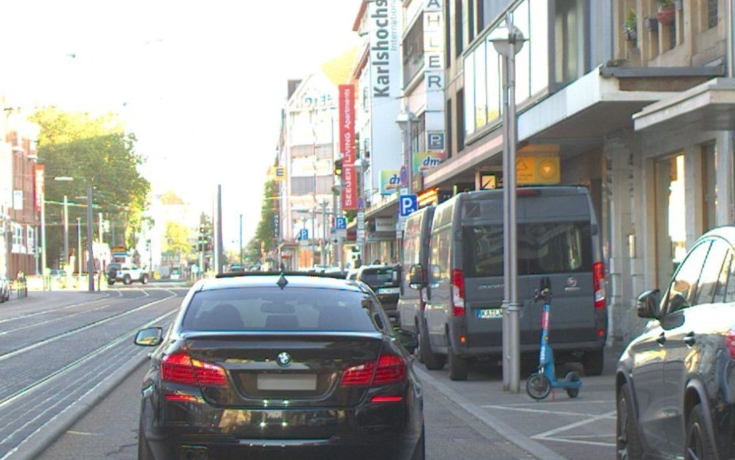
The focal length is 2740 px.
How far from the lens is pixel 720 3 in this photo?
39.9m

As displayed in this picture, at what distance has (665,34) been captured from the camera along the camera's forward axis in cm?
4491

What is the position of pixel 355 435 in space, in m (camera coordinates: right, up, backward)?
(-0.07, -1.25, -16.81)

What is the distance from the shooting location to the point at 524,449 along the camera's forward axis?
24.4 meters

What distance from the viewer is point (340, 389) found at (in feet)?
55.1

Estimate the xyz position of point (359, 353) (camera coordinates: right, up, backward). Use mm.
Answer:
(-46, -756, -16905)

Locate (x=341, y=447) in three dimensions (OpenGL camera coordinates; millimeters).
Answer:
(-159, -1324, -16784)

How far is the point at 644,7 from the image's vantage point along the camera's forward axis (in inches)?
1880

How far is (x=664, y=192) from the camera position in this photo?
148 feet

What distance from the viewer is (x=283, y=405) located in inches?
658

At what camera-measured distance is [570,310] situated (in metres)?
30.5

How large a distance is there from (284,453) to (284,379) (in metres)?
0.48

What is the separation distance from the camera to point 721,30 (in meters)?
39.8

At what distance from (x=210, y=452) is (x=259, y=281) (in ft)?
7.09
